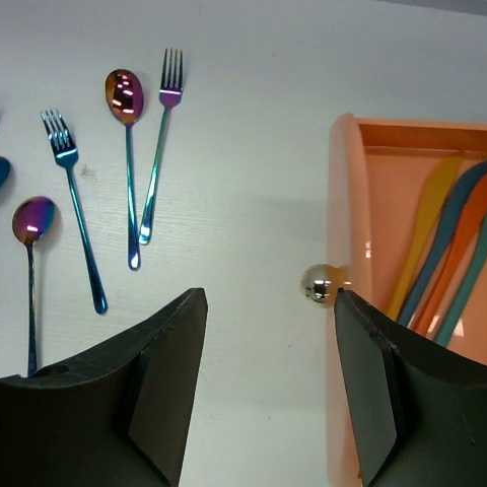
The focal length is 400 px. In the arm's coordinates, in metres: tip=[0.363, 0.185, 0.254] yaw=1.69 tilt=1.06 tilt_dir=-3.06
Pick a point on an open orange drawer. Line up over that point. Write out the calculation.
Open orange drawer: pixel (353, 254)
Spot straight below the gripper: (257, 314)
Gap right in the picture ≈ 0.036 m
Gap up in the picture ≈ 0.019 m
Picture right, in the arm's axes = (cos(yaw), sin(yaw)) = (cos(1.69), sin(1.69)) = (-0.119, 0.993)
Picture up, in the arm's axes = (-sin(yaw), cos(yaw)) = (-0.993, -0.119)
Move = gap right × picture right + gap up × picture up = 0.036 × (-0.119, 0.993) + 0.019 × (-0.993, -0.119) = (-0.023, 0.033) m
Target = tip + move = (0.363, 0.185) + (-0.023, 0.033) = (0.340, 0.218) m
Distance to move = √((-0.023)² + 0.033²) = 0.040 m
Lined up to begin with (within 0.02 m)? 0.040 ≥ 0.02, so no
